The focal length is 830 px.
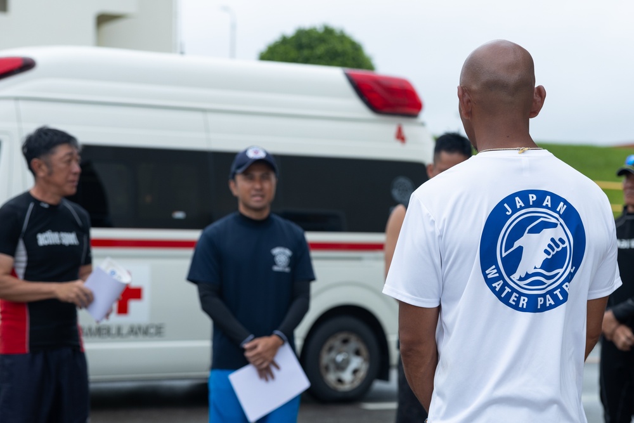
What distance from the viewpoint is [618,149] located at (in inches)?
1742

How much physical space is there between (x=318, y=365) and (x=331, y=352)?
20cm

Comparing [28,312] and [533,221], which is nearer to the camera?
[533,221]

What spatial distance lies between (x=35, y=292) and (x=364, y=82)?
491 cm

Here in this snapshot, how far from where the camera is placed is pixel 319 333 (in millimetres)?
7543

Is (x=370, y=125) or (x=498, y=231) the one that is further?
(x=370, y=125)

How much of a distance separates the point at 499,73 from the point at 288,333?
2142 millimetres

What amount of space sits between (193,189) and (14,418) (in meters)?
3.82

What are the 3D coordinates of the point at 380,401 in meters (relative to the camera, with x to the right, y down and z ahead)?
(0.61, 1.82, 7.93)

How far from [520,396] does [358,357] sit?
5.91 metres

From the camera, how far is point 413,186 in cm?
798

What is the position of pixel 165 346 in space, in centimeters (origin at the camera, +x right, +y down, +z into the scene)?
(-128, 114, 699)

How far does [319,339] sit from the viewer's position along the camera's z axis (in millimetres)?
7535

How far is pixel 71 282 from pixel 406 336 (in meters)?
2.16

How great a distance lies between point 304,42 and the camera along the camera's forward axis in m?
45.5

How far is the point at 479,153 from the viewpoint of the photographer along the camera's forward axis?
2.02 meters

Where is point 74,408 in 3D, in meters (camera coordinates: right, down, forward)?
(-1.08, 0.88, 3.68)

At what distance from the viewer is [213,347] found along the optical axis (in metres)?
3.85

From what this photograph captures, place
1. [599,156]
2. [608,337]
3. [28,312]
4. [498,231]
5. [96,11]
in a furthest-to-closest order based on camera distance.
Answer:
[599,156] > [96,11] > [608,337] > [28,312] > [498,231]

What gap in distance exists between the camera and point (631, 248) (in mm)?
4781

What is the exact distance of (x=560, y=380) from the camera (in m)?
1.95

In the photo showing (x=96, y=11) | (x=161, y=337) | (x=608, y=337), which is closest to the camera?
(x=608, y=337)

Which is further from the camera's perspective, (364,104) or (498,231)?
(364,104)
